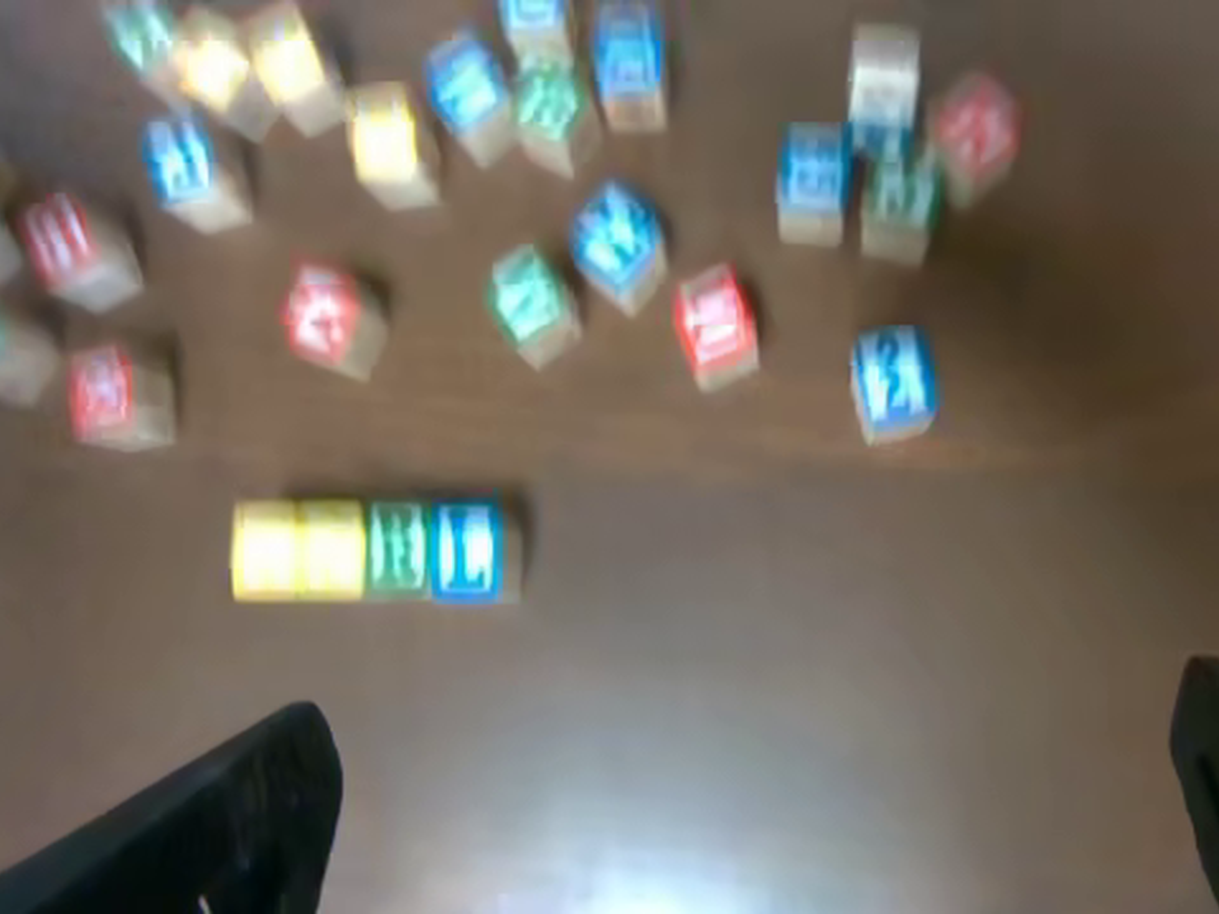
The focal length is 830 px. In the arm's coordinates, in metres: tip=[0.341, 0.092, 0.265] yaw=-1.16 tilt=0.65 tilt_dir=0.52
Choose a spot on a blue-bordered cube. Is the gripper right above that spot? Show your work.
Blue-bordered cube: pixel (473, 549)
Spot straight below the gripper: (777, 666)
Error right in the image ≈ -0.129 m
Error up in the image ≈ 0.047 m
Image right, in the arm's axes = (cos(yaw), sin(yaw)) = (cos(-1.16), sin(-1.16)) = (0.399, -0.917)
Image up, in the arm's axes = (-sin(yaw), cos(yaw)) = (0.917, 0.399)
Move = error right * image right + error up * image up = -0.129 * (0.399, -0.917) + 0.047 * (0.917, 0.399) = (-0.008, 0.137) m
New position = tip + move = (0.341, 0.092) + (-0.008, 0.137) = (0.333, 0.229) m
Distance to move = sqrt((-0.008)^2 + 0.137^2) = 0.137 m
Lined up (within 0.02 m)? 0.137 >= 0.02, so no
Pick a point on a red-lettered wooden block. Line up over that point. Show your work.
Red-lettered wooden block: pixel (717, 328)
Spot straight below the gripper: (777, 666)
Error right in the image ≈ -0.026 m
Error up in the image ≈ 0.144 m
Image right, in the arm's axes = (cos(yaw), sin(yaw)) = (cos(-1.16), sin(-1.16)) = (0.399, -0.917)
Image up, in the arm's axes = (-sin(yaw), cos(yaw)) = (0.917, 0.399)
Move = error right * image right + error up * image up = -0.026 * (0.399, -0.917) + 0.144 * (0.917, 0.399) = (0.122, 0.081) m
New position = tip + move = (0.341, 0.092) + (0.122, 0.081) = (0.463, 0.173) m
Distance to move = sqrt(0.122^2 + 0.081^2) = 0.146 m
Lined up to begin with (within 0.02 m)? 0.146 >= 0.02, so no
